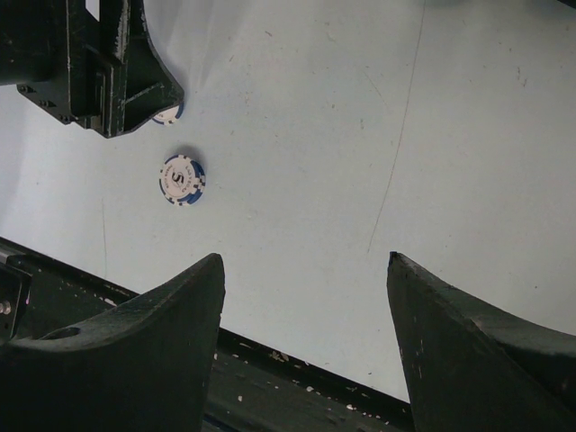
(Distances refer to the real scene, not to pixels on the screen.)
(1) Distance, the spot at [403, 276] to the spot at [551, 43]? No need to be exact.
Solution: about 22 centimeters
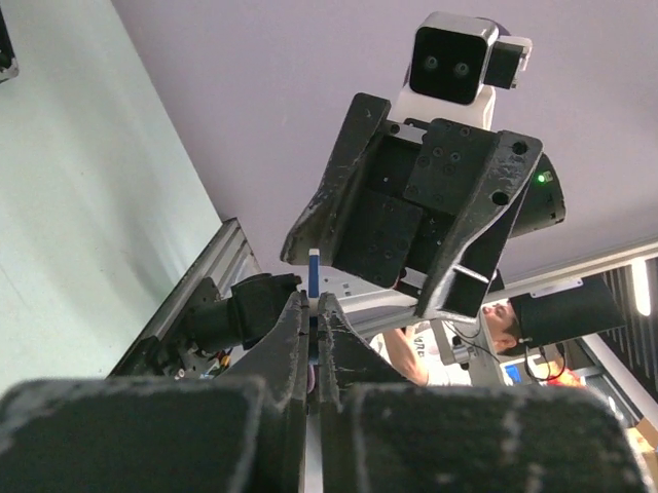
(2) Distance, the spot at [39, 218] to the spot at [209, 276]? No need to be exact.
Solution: about 29 centimeters
